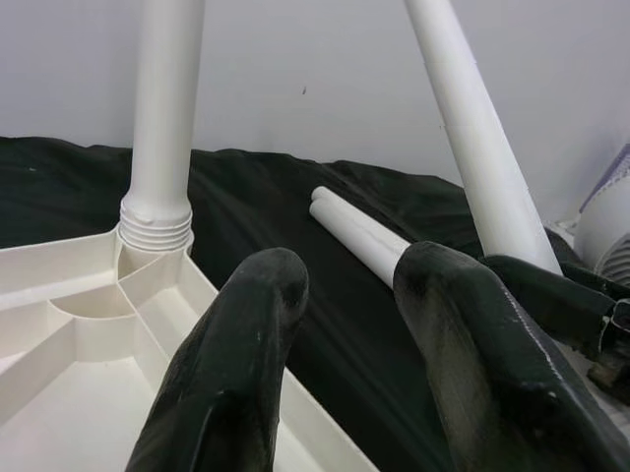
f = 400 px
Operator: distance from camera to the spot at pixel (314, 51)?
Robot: Approximately 21.6 inches.
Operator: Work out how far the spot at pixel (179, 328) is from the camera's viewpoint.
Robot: Approximately 11.3 inches.
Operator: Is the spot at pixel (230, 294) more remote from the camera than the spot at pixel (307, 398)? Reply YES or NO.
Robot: NO.
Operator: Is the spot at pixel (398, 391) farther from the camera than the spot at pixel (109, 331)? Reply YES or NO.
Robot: YES.
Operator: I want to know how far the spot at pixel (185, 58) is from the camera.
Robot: Approximately 9.9 inches.
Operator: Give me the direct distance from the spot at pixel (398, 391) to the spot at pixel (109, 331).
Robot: Approximately 8.4 inches.
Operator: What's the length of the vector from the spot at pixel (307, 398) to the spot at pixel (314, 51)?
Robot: Approximately 18.8 inches.
